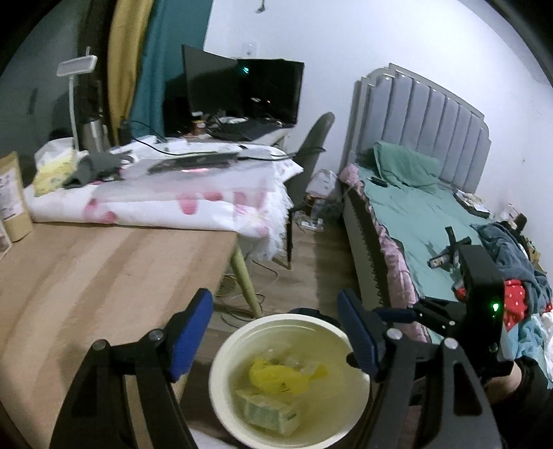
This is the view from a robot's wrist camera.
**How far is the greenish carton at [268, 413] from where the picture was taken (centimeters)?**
about 26.0 cm

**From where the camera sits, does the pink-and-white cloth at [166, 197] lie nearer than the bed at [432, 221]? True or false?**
true

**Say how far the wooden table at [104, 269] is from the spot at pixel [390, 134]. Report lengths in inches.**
about 72.1 in

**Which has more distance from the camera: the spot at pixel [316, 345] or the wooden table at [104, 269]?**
the spot at pixel [316, 345]

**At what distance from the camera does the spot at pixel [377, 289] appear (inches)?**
about 31.4 in

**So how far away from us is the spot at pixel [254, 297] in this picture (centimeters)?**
about 81.8 cm

